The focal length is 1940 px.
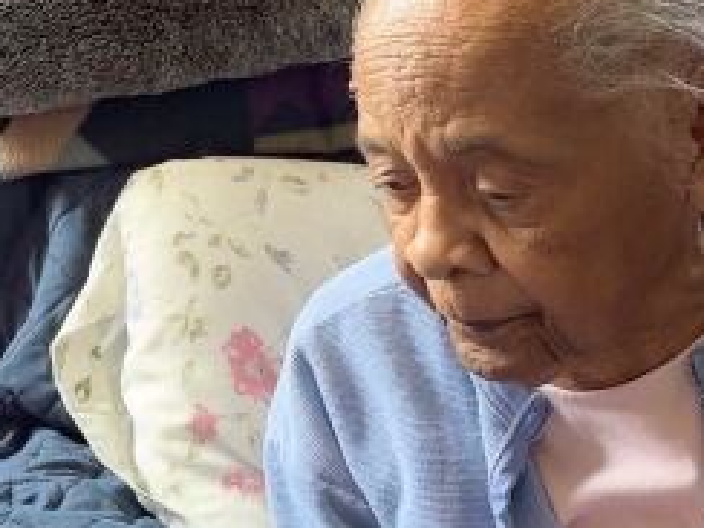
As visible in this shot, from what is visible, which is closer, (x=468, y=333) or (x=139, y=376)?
(x=468, y=333)

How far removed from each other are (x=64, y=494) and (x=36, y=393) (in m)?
0.12

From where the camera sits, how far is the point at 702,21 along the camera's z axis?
1.16 m

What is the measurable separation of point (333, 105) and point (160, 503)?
42 cm

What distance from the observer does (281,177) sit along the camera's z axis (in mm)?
1721

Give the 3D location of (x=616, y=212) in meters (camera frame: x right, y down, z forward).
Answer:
(0.15, -0.03, 1.14)

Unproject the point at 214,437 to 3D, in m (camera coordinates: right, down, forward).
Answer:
(-0.11, 0.14, 1.59)

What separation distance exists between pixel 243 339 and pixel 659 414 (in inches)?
18.7

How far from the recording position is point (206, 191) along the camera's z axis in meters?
1.70

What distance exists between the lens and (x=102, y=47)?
168 cm

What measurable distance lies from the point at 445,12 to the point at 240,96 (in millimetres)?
690

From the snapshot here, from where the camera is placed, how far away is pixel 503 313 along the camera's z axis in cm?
116

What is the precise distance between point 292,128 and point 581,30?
714 mm

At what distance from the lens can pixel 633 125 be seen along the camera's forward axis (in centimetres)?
113

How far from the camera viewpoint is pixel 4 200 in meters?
1.80

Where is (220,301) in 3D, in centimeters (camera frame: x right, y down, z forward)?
(-11, 3, 164)

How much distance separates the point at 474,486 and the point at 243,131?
61 cm

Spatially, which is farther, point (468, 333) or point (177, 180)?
point (177, 180)

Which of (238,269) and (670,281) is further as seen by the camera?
(238,269)

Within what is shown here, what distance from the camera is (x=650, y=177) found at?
115 cm

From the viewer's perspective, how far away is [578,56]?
110 cm
